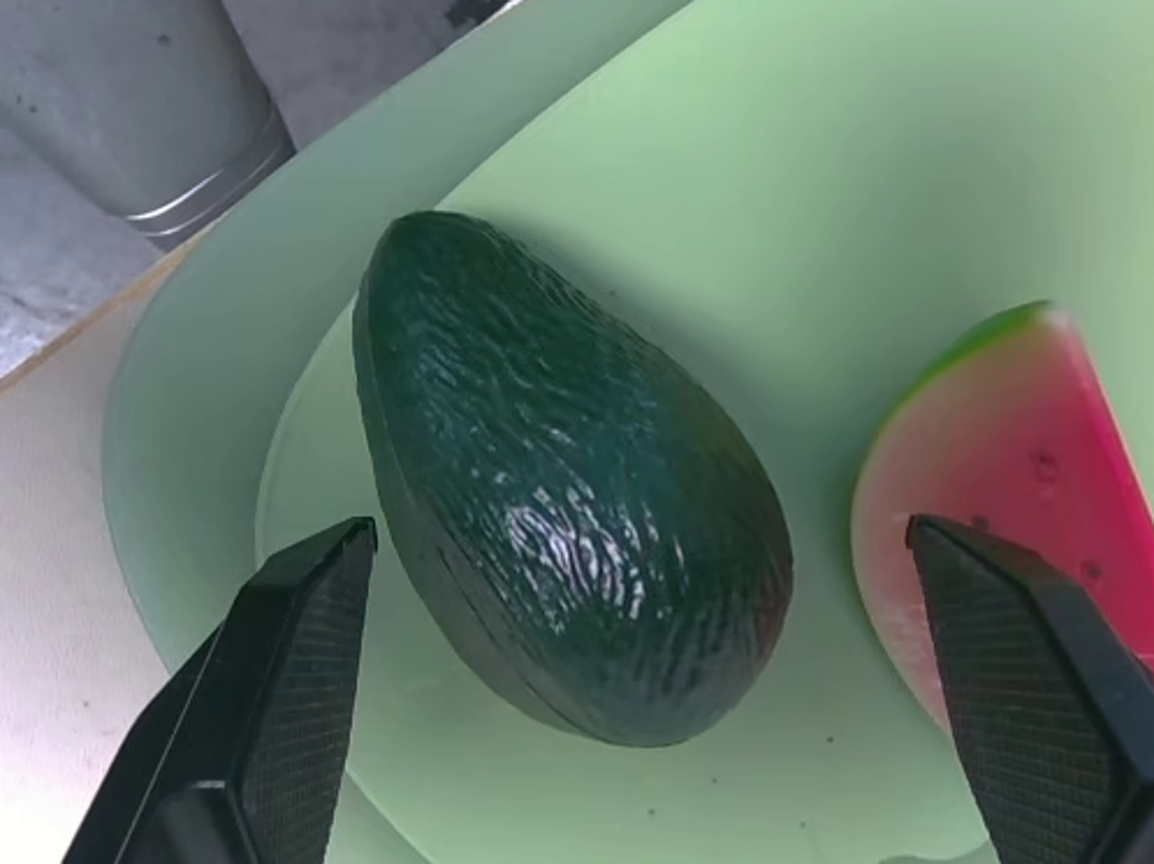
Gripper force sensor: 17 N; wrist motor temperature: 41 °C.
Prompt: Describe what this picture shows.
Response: A shiny dark green avocado-shaped object and a pinkish-red watermelon slice rest on a light green dish, with two black gripper fingers reaching in from the bottom.

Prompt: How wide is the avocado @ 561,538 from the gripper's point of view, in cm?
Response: ~6 centimetres

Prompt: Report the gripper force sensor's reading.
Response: The gripper force sensor reads 17 N.

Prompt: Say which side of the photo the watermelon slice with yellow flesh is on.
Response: The watermelon slice is on the right side, but its flesh is pinkish-red, not yellow.

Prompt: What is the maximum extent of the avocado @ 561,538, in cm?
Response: ~9 centimetres

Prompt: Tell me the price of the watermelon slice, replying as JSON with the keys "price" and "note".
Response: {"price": null, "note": "The price can't be told from the photo."}

